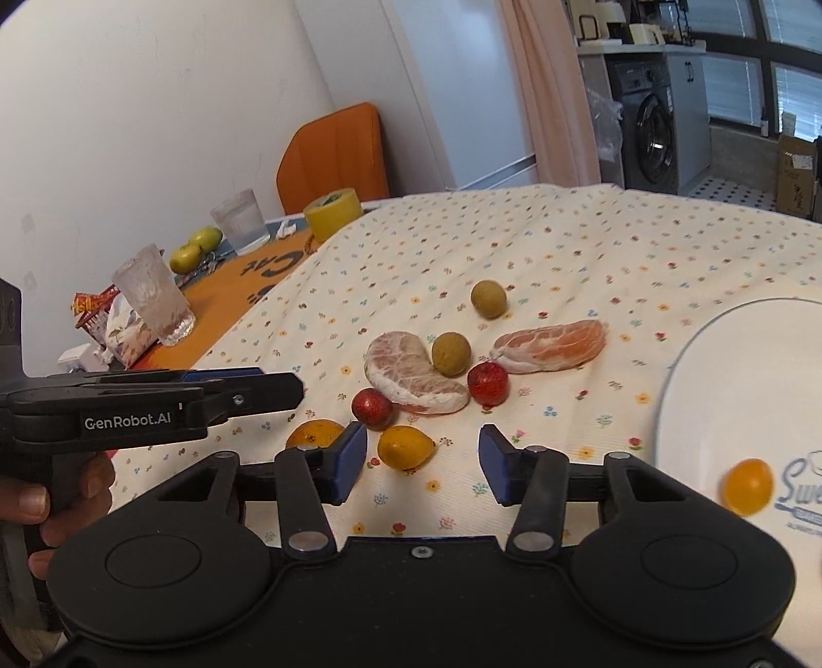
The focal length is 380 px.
- Putting the peeled pomelo segment @ x=558, y=346 and the orange fruit @ x=404, y=448 in a lunchbox without changing their sideways order in the image, on which side does the peeled pomelo segment @ x=558, y=346 end up: right or left? Format: JSON
- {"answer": "right"}
- If this image loads line by line from the bottom up, which of the peeled pomelo segment @ x=558, y=346 or the orange fruit @ x=404, y=448 appears on screen first? Format: JSON
- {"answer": "the orange fruit"}
- If you crop this photo a little at a time from the top edge, which of the peeled pomelo segment @ x=558, y=346 or the orange fruit @ x=404, y=448 gets cut off first? Format: JSON
- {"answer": "the peeled pomelo segment"}
- If a visual-servo error is the orange fruit @ x=404, y=448's pixel position minus the peeled pomelo segment @ x=558, y=346's, does the x part of that error point right or left? Format: JSON
- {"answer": "left"}
- Would the white plate @ x=743, y=393 be cut away before the middle if you cropped the photo bit by bit from its right side? Format: JSON
- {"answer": "yes"}
